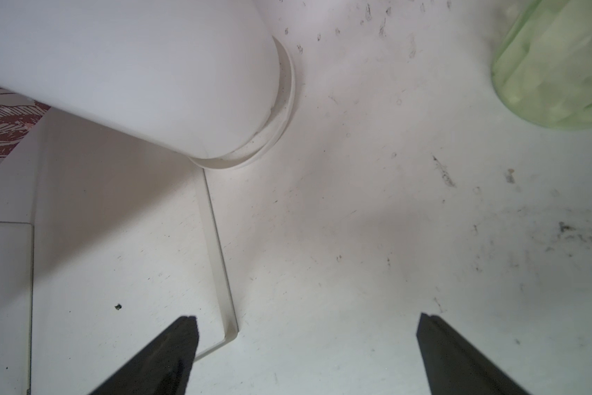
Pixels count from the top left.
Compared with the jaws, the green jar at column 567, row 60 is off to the right.
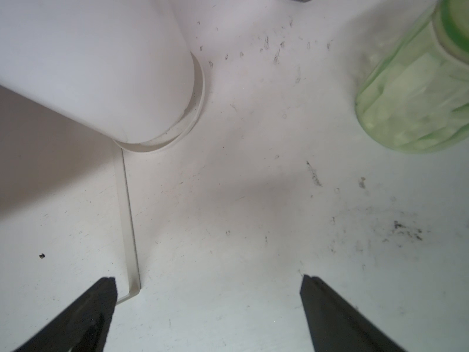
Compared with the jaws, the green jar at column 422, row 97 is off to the right.
